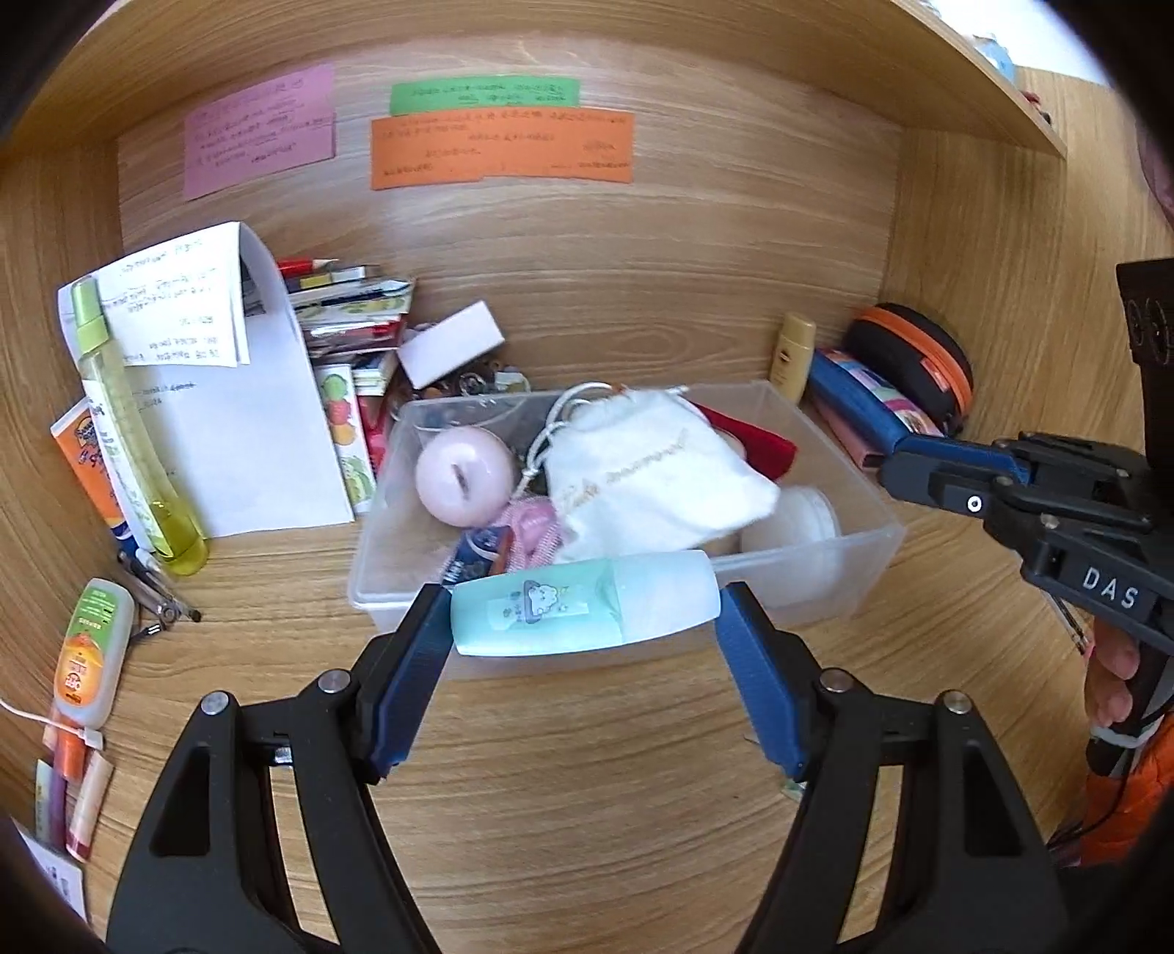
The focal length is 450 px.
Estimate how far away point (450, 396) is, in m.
0.307
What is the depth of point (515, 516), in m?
0.256
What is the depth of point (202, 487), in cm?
23.8
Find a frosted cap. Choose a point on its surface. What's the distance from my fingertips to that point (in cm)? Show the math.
Where the fingertips would meet: pixel (586, 591), depth ≈ 13.1 cm
Frosted cap: pixel (669, 594), depth ≈ 11.4 cm
Ahead = object depth − fingertip depth = 11.4 − 13.1 = -1.7 cm
Right of the fingertips ≈ 2.2 cm
Down from the fingertips ≈ -0.3 cm
Straight-line distance = √(ahead² + right² + down²) = √((-1.7)² + 2.2² + (-0.3)²) = 2.8 cm
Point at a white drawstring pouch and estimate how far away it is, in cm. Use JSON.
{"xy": [661, 478], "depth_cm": 19.4}
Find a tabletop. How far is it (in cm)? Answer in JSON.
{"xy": [588, 793], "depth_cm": 15.9}
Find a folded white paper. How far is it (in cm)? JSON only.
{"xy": [243, 441], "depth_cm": 23.4}
